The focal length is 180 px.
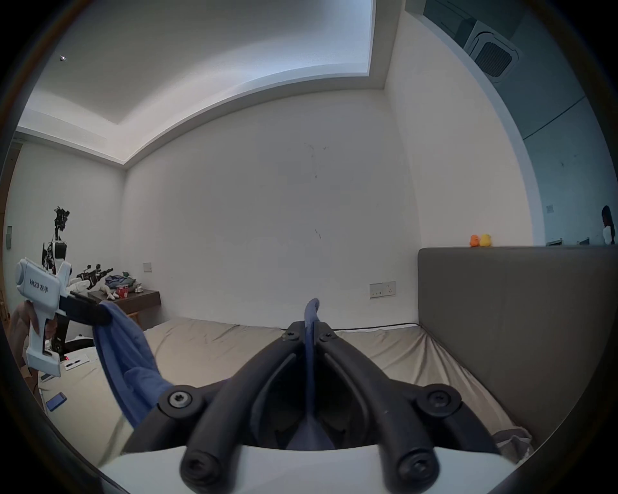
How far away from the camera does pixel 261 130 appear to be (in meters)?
1.235

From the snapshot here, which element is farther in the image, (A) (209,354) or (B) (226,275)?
(B) (226,275)

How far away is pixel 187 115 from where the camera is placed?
1.266m

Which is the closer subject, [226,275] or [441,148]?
[441,148]

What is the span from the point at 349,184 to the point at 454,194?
66.6cm

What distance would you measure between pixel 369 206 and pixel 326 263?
46.4cm

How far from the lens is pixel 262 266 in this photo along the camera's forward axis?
1219 millimetres

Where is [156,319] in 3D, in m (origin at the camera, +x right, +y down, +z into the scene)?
(-1.636, 0.781, 1.408)

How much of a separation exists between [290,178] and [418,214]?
90.8cm

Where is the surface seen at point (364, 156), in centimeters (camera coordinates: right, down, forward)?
(37.8, -62.3, 112.2)

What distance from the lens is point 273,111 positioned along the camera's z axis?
122.5cm

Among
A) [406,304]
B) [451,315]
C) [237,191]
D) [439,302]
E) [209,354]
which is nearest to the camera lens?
[451,315]

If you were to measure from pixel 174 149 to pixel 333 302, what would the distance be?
209.9 cm

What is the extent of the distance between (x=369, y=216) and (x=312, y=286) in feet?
1.919

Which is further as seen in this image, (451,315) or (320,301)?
(320,301)

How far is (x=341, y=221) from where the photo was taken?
114.5 centimetres

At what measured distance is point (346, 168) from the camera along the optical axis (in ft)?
3.742

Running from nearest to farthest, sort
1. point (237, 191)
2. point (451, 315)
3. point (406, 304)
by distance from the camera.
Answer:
point (451, 315) → point (406, 304) → point (237, 191)

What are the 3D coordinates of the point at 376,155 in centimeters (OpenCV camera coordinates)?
(46.8, -63.6, 110.9)

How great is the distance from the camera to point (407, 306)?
3.502 feet

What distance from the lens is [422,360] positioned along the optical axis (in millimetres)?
626

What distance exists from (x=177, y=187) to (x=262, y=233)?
3.358 feet

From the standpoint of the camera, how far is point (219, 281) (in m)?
1.272
